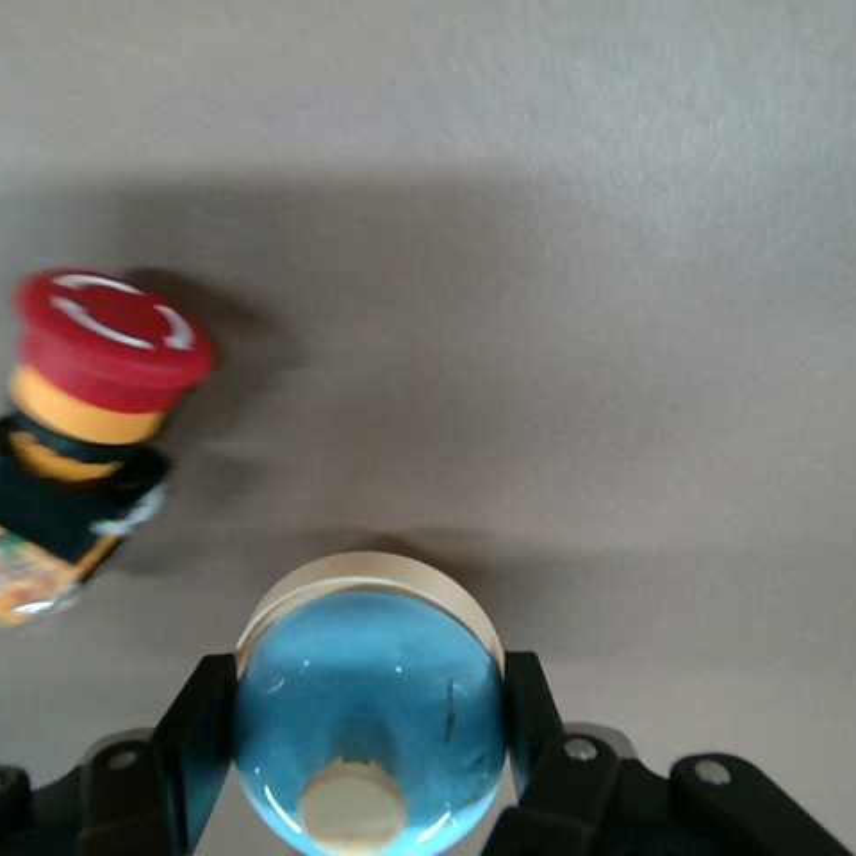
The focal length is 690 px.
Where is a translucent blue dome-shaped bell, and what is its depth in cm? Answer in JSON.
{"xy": [368, 696], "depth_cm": 12.8}
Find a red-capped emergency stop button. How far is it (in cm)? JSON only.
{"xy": [111, 343], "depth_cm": 13.3}
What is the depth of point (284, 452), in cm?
17.0
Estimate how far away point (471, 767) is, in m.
0.130
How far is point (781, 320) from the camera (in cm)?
15.2
